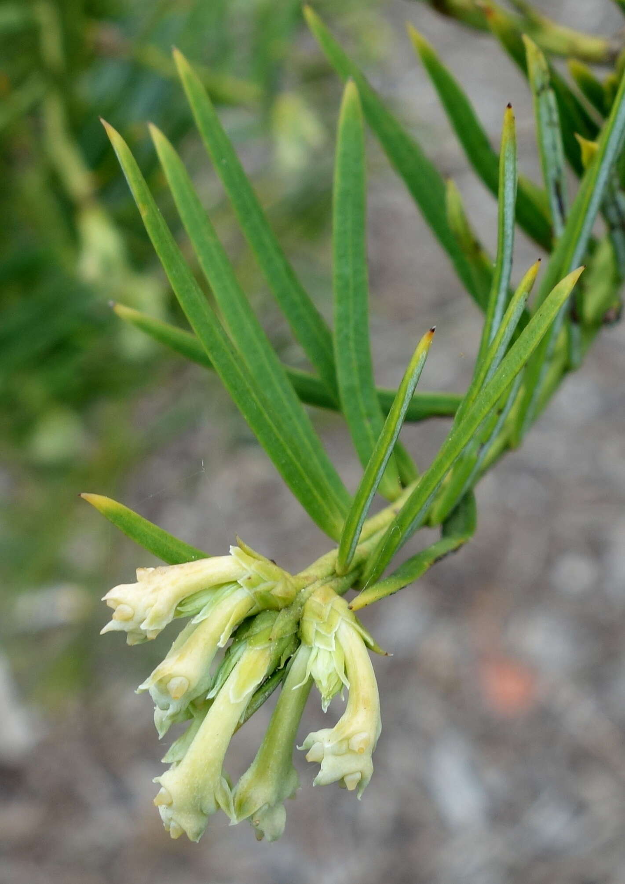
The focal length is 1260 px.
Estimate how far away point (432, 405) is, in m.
0.107
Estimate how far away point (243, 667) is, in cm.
7.7
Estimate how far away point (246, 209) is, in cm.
9.8
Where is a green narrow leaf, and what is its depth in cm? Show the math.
Pixel: (229, 357)
Edges: (105, 124), (335, 538)
Size in the image = √((335 - 105)² + (538 - 124)²) = 474 px
Physical size ≈ 3.2 cm
Depth = focal length × physical size / size in the image = 1260 × 3.2 / 474 = 8.5 cm
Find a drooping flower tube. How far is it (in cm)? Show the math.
Pixel: (216, 733)
Edges: (171, 835), (274, 612)
Size in the image = √((274 - 171)² + (835 - 612)²) = 246 px
Physical size ≈ 1.5 cm
Depth = focal length × physical size / size in the image = 1260 × 1.5 / 246 = 7.7 cm
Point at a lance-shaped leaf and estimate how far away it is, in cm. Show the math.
Pixel: (353, 290)
Edges: (346, 85), (385, 495)
Size in the image = √((385 - 346)² + (495 - 85)²) = 412 px
Physical size ≈ 3.1 cm
Depth = focal length × physical size / size in the image = 1260 × 3.1 / 412 = 9.5 cm
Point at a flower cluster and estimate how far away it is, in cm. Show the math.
Pixel: (246, 679)
Edges: (209, 560), (283, 830)
Size in the image = √((283 - 209)² + (830 - 560)²) = 280 px
Physical size ≈ 1.7 cm
Depth = focal length × physical size / size in the image = 1260 × 1.7 / 280 = 7.7 cm
